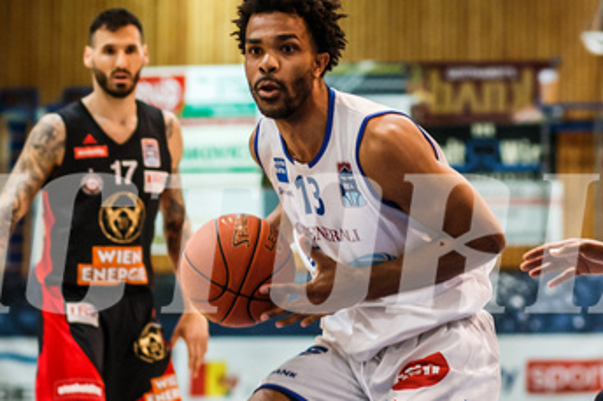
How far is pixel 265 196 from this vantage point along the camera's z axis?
20.8 metres

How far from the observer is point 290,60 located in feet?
13.2

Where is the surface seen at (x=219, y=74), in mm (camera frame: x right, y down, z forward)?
(-1298, -2010, 21670)

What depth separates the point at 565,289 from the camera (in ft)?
60.1

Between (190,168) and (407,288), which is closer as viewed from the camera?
(407,288)

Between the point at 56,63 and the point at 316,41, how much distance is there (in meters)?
19.7

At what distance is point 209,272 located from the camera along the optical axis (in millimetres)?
4119

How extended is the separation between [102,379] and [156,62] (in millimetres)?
17953

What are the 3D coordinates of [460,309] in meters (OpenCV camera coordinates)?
(0.48, 0.33, 4.05)

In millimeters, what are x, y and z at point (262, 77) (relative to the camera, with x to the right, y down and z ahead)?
(-115, -359, 3983)

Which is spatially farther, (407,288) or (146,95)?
(146,95)

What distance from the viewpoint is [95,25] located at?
5813mm

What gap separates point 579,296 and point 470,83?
4611 millimetres

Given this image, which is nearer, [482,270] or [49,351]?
[482,270]

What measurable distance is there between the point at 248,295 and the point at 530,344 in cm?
1369

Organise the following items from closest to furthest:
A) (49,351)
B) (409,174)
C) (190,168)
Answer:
(409,174) → (49,351) → (190,168)

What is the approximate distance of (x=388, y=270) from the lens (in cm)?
398

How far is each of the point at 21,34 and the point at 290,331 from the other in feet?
28.6

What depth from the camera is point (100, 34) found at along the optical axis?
578cm

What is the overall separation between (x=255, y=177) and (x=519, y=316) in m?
5.22

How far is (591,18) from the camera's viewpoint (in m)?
22.3

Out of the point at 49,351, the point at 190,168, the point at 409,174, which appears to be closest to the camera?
the point at 409,174

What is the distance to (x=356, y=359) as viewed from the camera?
159 inches
